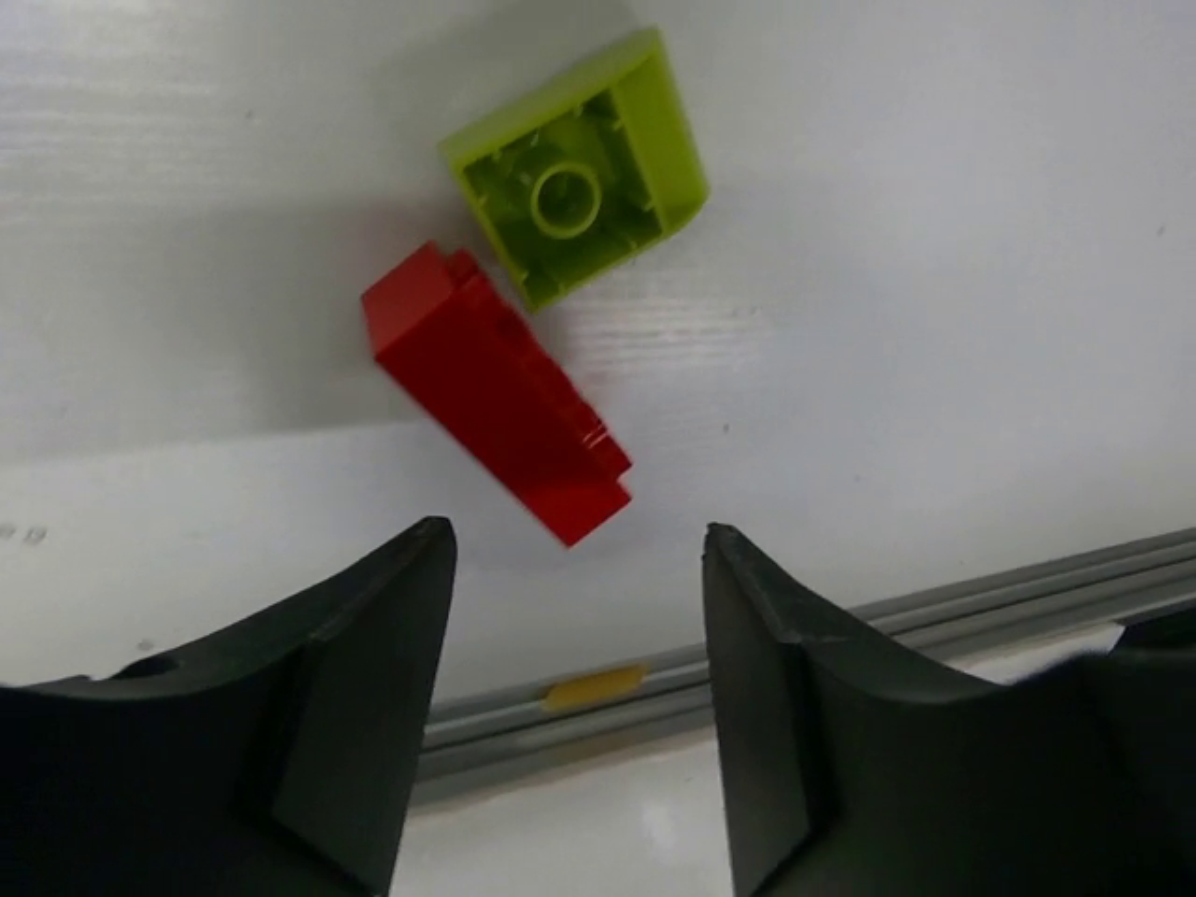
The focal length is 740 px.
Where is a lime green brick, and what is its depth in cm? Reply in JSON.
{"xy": [580, 176], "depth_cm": 13.1}
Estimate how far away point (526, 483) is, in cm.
15.3
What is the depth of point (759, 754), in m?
0.09
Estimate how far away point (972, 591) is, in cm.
29.4
